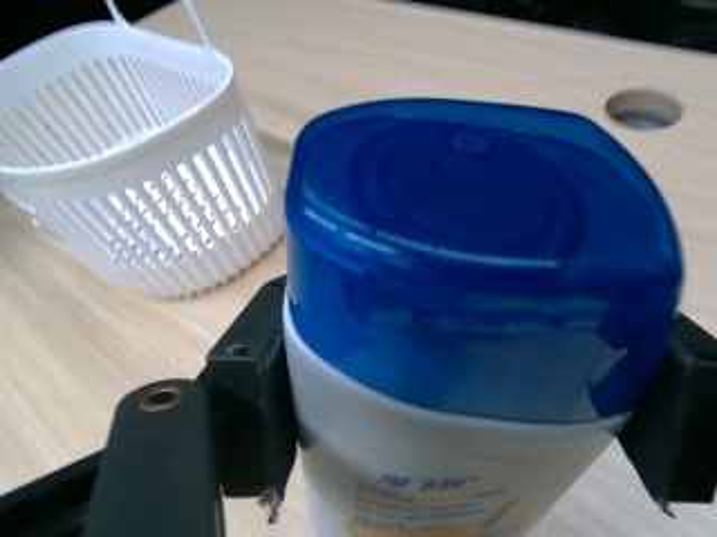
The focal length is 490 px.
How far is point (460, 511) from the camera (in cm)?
7.9
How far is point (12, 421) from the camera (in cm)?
24.7
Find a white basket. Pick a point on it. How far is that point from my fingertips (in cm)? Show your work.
Where the fingertips would meet: at (441, 296), depth ≈ 11.2 cm
White basket: at (101, 126), depth ≈ 31.9 cm
Forward = object depth - fingertip depth = 31.9 - 11.2 = 20.7 cm
Right of the fingertips ≈ -20.7 cm
Down from the fingertips ≈ -10.0 cm
Straight-line distance = √(forward² + right² + down²) = √(20.7² + (-20.7)² + (-10.0)²) = 30.9 cm
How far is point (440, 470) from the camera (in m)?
0.07
